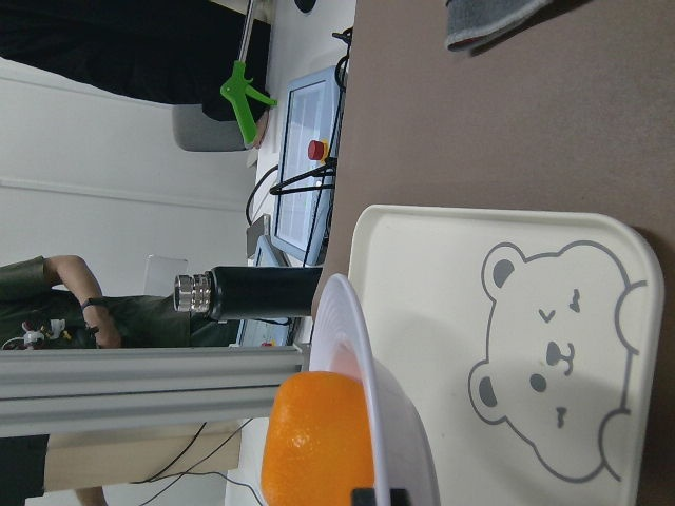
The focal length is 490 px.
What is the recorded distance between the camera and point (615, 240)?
8.24 inches

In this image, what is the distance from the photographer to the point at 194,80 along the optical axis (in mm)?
978

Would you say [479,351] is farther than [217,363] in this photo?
No

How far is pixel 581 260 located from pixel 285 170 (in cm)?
67.2

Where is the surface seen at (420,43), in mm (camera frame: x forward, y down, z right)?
(362, -155, 61)

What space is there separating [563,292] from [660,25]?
0.12 metres

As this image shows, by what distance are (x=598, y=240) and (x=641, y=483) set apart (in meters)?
0.10

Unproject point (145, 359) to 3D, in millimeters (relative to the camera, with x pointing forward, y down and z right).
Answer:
(408, 91, -162)

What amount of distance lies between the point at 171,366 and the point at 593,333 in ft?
1.07

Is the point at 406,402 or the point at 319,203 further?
the point at 319,203

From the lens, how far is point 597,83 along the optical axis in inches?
8.90

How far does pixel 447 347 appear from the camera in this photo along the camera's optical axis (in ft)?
1.00

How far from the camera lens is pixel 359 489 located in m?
0.13

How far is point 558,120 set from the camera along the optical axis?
24.4cm

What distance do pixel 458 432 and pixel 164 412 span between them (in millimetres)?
252

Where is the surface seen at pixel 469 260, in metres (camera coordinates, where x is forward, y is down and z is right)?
(0.293, 0.006, 0.080)

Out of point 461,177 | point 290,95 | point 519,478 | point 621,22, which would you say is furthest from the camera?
point 290,95

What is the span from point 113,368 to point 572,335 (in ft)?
1.14

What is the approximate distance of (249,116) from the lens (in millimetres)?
977

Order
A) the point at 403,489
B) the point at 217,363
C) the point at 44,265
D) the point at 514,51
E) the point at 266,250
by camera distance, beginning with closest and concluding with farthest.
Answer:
the point at 403,489
the point at 514,51
the point at 217,363
the point at 266,250
the point at 44,265

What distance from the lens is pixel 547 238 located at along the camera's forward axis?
243mm

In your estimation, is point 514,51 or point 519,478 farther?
point 514,51

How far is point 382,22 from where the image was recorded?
41.8 centimetres
